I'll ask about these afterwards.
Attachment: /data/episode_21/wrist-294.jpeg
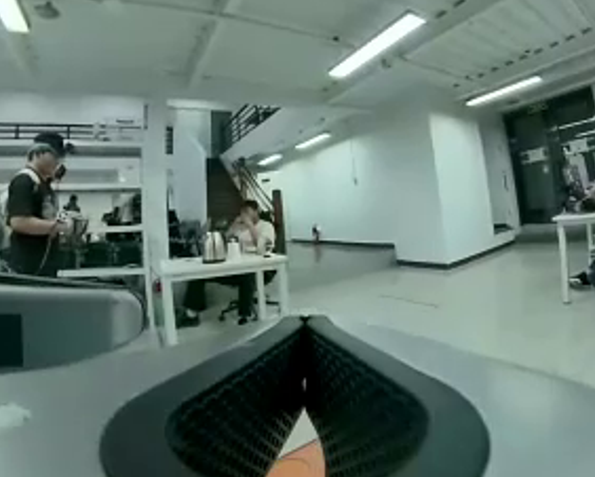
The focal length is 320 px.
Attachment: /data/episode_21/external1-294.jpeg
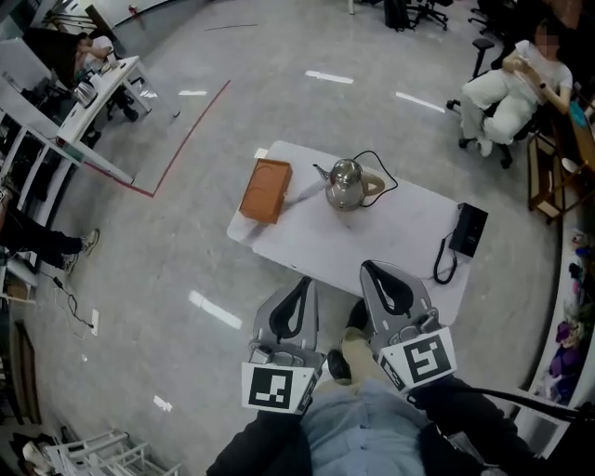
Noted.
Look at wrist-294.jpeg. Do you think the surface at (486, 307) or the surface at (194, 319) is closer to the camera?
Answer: surface at (486, 307)
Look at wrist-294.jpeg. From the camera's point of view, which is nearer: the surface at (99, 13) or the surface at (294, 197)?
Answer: surface at (99, 13)
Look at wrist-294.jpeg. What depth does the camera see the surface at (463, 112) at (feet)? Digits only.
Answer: 15.3
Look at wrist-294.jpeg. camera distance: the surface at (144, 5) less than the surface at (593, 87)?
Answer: yes
